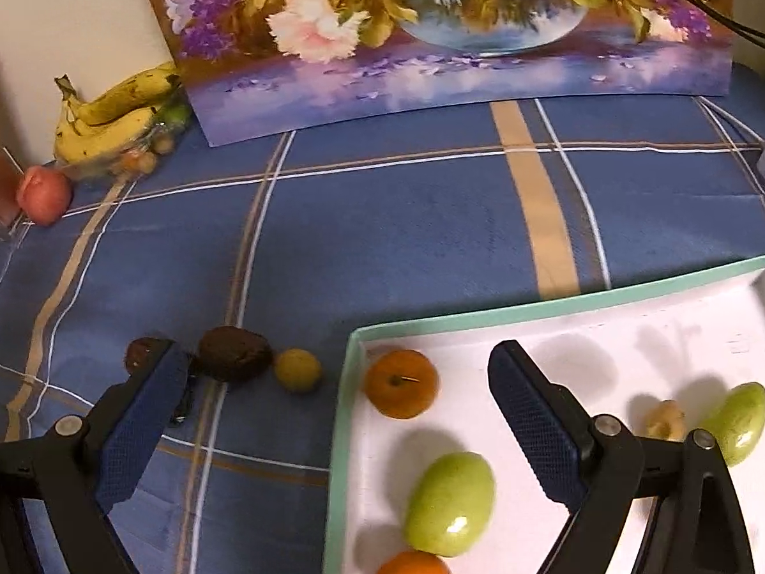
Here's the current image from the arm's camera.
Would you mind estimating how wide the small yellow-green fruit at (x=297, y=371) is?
Approx. 1.1 inches.
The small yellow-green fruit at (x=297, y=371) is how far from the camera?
Approx. 8.0 inches.
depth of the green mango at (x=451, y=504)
Approx. 4.9 inches.
